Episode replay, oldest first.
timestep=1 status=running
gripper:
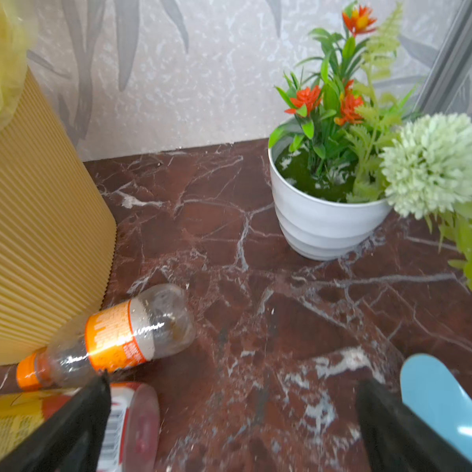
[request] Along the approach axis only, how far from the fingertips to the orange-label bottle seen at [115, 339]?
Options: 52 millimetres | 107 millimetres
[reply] 107 millimetres
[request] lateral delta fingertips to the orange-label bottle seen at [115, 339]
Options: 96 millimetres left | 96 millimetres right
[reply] 96 millimetres left
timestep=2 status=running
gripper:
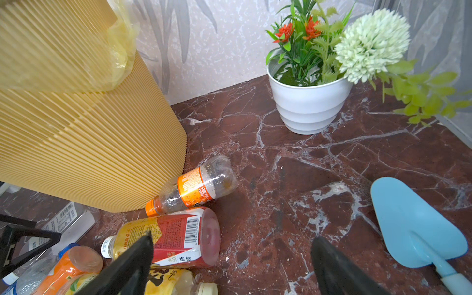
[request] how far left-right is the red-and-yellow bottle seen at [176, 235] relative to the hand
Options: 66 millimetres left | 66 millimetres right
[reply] 66 millimetres left
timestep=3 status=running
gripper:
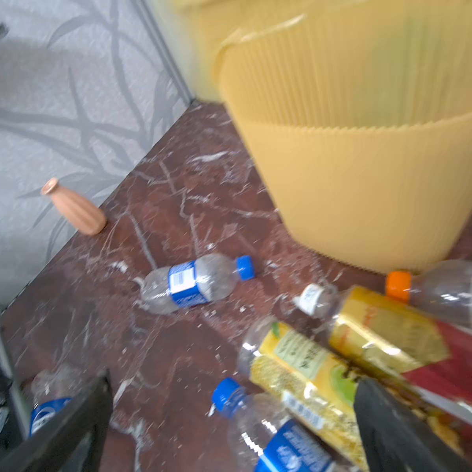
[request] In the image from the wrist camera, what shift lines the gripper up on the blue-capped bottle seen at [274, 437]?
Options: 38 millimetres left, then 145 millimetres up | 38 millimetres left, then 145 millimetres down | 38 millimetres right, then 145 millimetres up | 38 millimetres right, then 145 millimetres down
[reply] 38 millimetres right, then 145 millimetres down
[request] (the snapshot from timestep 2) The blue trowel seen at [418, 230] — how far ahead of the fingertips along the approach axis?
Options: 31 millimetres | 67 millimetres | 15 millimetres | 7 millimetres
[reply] 67 millimetres
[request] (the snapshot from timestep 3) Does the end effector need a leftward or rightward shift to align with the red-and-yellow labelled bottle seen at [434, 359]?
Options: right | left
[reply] right
